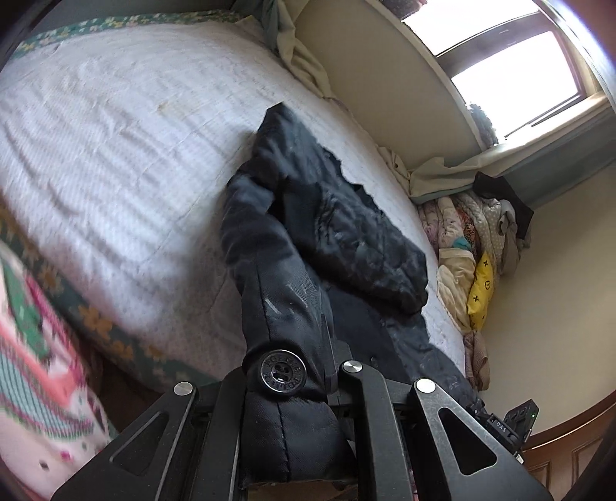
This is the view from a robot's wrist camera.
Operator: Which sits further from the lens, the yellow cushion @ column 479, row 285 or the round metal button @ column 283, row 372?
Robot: The yellow cushion is more distant.
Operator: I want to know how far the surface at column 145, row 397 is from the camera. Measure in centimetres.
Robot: 12.6 centimetres, roughly.
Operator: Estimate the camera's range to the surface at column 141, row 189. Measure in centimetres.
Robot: The depth is 18.9 centimetres.
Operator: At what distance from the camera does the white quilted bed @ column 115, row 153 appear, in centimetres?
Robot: It's about 17.5 centimetres away.
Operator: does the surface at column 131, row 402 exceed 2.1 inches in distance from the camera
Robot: yes
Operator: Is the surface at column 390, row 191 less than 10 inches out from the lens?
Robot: no
